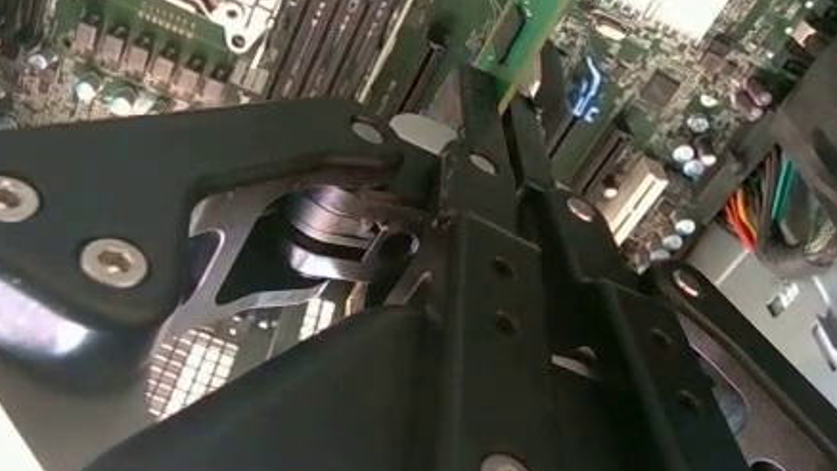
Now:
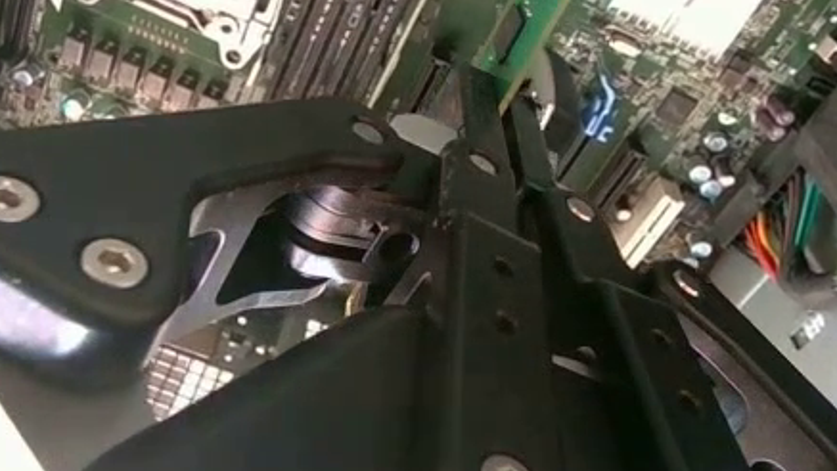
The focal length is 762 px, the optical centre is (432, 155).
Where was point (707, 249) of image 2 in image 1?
[691, 227]
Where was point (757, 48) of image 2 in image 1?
[736, 33]
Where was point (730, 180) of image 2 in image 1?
[712, 160]
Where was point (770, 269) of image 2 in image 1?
[749, 242]
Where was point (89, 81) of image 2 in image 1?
[100, 65]
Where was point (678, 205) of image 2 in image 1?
[662, 183]
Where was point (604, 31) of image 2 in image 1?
[590, 16]
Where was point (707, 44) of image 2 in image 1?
[688, 28]
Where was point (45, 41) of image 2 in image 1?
[59, 26]
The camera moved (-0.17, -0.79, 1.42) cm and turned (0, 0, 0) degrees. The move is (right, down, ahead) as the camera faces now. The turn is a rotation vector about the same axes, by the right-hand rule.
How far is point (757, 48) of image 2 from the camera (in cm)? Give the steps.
Same point in image 1: (736, 33)
Lens distortion: small
Without the rotation = (736, 33) rotated by (0, 0, 0) degrees = (736, 33)
Parallax in x = 736 − 757 = -21 px
Pixels from centre = 736 − 432 = 304 px
Depth = (focal length × move right − pixels from centre × move ahead) / parallax = (762 × (-0.17) − 304 × 1.42) / (-21) = (-129.54 − 431.68) / (-21) = -561.22 / (-21) = 26.7 cm
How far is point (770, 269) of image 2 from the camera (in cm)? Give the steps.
Same point in image 1: (749, 242)
Lens distortion: small
Without the rotation = (749, 242) rotated by (0, 0, 0) degrees = (749, 242)
Parallax in y = 242 − 269 = -27 px
Pixels from centre = 242 − 155 = 87 px
Depth = (focal length × move down − pixels from centre × move ahead) / parallax = (762 × (-0.79) − 87 × 1.42) / (-27) = (-601.98 − 123.54) / (-27) = -725.52 / (-27) = 26.9 cm
